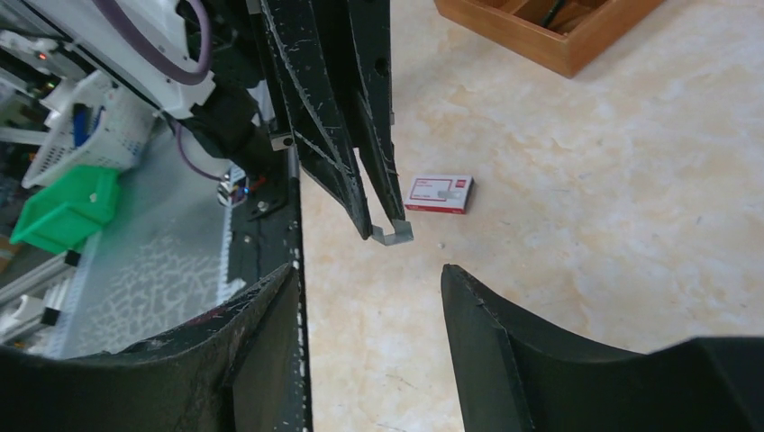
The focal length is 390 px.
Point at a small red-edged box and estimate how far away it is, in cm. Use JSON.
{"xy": [439, 193], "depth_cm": 40.5}
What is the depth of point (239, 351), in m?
0.09
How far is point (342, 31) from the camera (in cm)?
19.8
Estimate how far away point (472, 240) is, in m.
0.37
